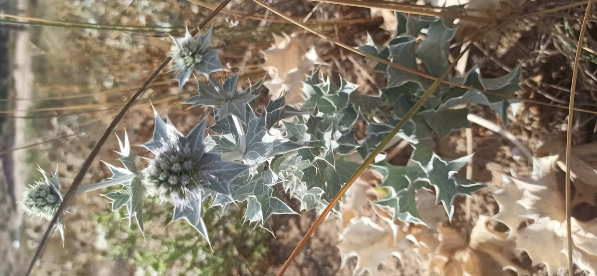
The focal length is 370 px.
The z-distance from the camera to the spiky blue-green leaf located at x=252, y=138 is 7.6 inches.
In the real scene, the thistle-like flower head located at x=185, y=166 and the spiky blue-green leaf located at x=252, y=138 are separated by 1.9 inches, point to point.
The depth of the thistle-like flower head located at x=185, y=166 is 5.9 inches.
